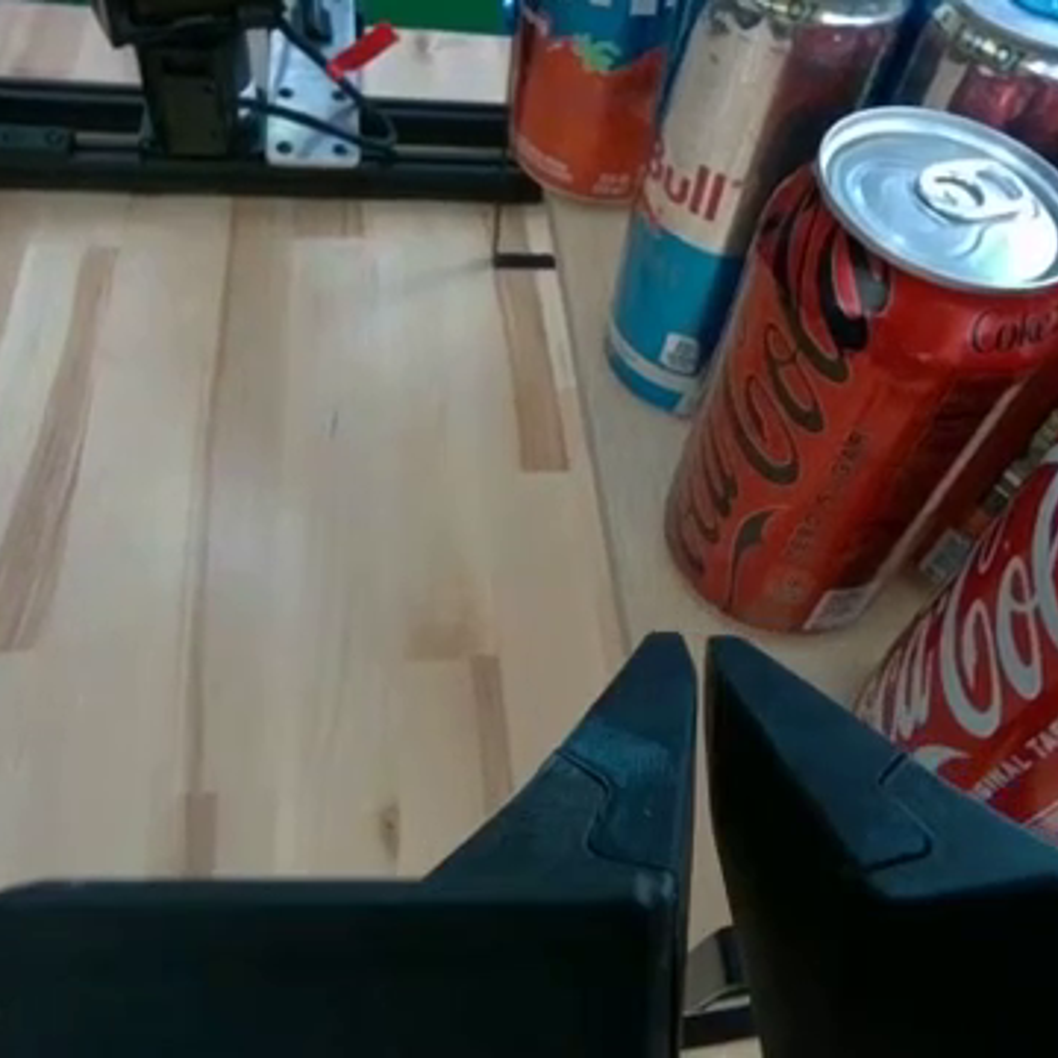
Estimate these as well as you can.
Once the picture is rotated 180 degrees, which would have the larger top-origin y pixel value, the Coke can at (921, 236) or the dark-topped can at (1021, 63)? The dark-topped can.
If the photo is rotated 90 degrees clockwise, which ends up farther left: the Coke can at (921, 236) or the dark-topped can at (1021, 63)? The Coke can.
